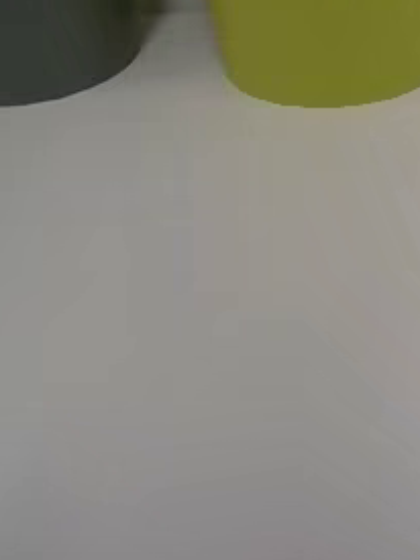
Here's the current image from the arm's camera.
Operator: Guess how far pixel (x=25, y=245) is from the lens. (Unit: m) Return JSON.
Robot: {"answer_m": 0.418}
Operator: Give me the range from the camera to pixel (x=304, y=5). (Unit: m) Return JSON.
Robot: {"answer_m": 0.451}
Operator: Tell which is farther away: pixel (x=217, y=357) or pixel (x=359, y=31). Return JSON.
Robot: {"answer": "pixel (x=359, y=31)"}
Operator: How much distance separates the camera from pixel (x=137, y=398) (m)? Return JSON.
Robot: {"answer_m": 0.326}
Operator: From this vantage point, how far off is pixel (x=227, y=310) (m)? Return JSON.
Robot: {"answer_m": 0.358}
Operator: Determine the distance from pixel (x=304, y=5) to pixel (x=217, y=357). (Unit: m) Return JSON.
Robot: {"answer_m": 0.230}
